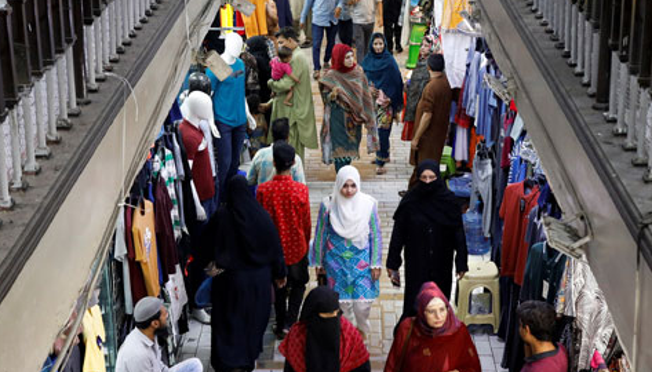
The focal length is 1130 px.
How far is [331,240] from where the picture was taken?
7.91 meters

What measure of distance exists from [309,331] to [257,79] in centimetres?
553

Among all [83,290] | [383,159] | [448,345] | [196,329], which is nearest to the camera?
[83,290]

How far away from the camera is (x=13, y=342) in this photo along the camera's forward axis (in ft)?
10.6

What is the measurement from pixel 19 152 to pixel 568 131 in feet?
6.98

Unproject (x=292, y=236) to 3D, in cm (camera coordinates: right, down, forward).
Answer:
(-24, 37, 817)

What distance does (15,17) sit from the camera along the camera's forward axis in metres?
3.57

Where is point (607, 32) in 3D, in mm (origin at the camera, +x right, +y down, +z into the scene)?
(1011, -552, 4051)

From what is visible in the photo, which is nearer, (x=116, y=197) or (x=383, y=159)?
(x=116, y=197)

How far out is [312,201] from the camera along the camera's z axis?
36.6 feet

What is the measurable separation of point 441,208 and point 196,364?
7.34 ft

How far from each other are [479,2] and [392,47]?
966cm

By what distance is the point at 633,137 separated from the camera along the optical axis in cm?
378

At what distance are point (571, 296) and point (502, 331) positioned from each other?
2.15 m

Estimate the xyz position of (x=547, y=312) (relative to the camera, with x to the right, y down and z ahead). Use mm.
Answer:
(1139, 647, 5764)

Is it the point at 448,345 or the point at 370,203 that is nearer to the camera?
the point at 448,345

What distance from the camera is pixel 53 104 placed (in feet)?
13.0

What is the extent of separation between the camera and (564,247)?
168 inches

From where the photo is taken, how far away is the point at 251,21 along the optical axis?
14.5 meters

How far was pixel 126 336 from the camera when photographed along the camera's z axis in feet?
21.9

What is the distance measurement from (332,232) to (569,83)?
355 centimetres

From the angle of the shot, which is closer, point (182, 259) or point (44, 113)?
point (44, 113)

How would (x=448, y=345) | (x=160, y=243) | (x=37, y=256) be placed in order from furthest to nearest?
1. (x=160, y=243)
2. (x=448, y=345)
3. (x=37, y=256)
